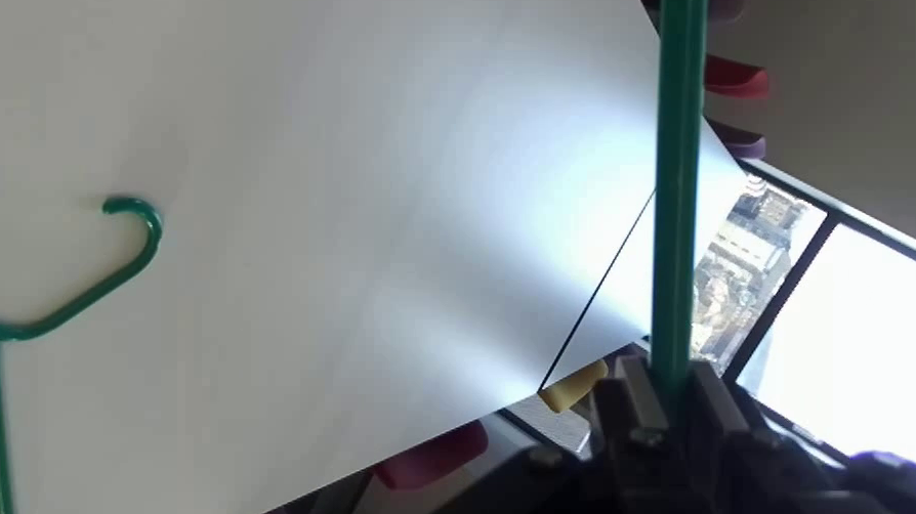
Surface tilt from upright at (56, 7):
90 deg
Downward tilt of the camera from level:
23 deg
